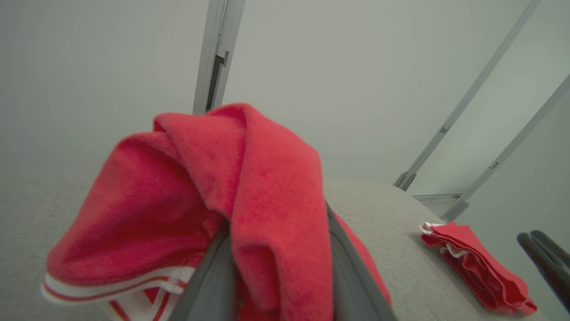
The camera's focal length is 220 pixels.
Pick the nearer of point (363, 220) and point (469, 64).
Point (363, 220).
Camera-wise, point (122, 50) or point (504, 121), which is closer?
Point (122, 50).
How far from the camera would you say point (393, 178) is? Round it.
About 43 inches.
What's the depth to point (52, 24)? Round it.
About 14 inches.
How far does point (481, 132) lie from the point of view of this shot? Round it.
About 44 inches.
